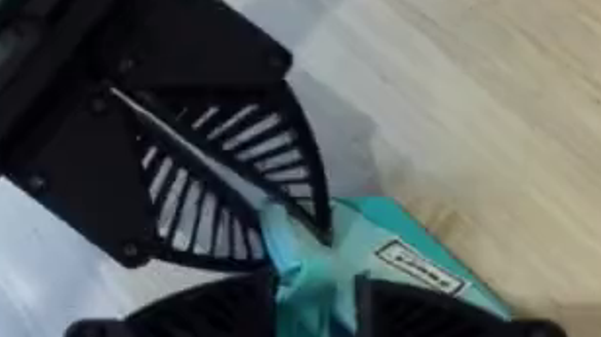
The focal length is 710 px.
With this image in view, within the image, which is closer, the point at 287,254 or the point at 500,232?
the point at 287,254

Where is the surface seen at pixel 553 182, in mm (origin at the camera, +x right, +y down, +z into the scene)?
(102, 6, 289)

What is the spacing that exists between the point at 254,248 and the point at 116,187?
5.3 cm

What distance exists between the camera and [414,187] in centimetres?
30.7

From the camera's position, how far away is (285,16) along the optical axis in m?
0.347

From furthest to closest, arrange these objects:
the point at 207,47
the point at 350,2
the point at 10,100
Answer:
the point at 350,2, the point at 207,47, the point at 10,100

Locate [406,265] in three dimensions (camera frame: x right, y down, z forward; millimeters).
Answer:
(37, 34, 244)

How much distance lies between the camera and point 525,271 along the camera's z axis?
0.284 m

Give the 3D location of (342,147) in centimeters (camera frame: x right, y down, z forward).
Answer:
(1.9, -0.9, 32.2)

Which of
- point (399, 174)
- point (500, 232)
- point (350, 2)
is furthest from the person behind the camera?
point (350, 2)

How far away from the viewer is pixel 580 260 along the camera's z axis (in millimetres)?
278

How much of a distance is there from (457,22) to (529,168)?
73 mm

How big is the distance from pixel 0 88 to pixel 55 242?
17.0cm

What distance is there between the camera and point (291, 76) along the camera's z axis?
1.109 feet

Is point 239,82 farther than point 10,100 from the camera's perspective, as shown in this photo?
Yes

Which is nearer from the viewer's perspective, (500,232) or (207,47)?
(207,47)

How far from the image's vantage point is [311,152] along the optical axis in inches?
9.38

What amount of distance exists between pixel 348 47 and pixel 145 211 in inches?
5.87

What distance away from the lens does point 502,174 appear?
0.971 ft

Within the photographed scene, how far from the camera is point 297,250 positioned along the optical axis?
22.4 centimetres

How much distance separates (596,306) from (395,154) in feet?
0.338

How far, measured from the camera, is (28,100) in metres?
0.207

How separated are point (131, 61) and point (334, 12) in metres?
0.141
